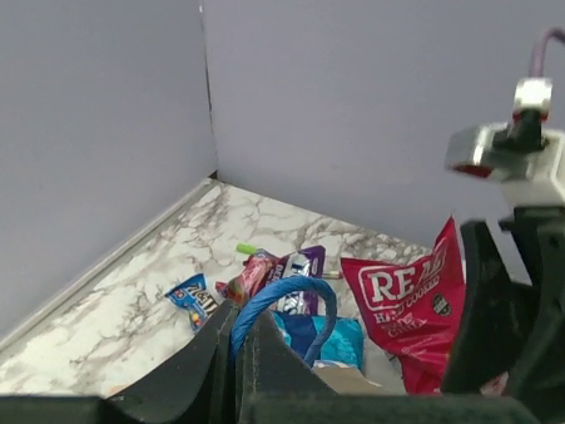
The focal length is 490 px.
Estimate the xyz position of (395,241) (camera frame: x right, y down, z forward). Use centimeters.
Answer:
(18.8, 5.0, 82.5)

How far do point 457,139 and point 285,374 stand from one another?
26.4 centimetres

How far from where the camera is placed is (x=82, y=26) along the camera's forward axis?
2.123 ft

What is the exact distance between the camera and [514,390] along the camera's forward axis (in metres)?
0.255

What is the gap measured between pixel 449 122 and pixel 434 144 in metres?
0.043

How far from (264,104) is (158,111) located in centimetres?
18.8

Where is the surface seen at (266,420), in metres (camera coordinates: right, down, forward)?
(-0.001, 0.014, 0.031)

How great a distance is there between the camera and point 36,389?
58.2 cm

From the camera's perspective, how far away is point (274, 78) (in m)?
0.849

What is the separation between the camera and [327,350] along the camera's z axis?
55.6 centimetres

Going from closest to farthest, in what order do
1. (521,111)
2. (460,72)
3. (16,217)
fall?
(521,111) < (16,217) < (460,72)

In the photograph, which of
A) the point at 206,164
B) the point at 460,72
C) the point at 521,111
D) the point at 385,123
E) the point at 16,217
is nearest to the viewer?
the point at 521,111

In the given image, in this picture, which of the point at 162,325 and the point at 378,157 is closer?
the point at 162,325

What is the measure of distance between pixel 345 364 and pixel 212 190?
19.73 inches

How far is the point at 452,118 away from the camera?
0.732m

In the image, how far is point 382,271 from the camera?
0.548 meters

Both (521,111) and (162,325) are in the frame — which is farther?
(162,325)

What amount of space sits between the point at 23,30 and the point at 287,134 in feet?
1.487

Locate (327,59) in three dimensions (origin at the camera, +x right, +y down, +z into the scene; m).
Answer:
(0.069, -0.235, 0.784)

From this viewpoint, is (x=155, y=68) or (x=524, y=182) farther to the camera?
(x=155, y=68)

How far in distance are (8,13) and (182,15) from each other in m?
0.308

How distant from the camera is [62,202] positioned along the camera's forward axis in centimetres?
69.1

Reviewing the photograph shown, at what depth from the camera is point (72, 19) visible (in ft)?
2.071
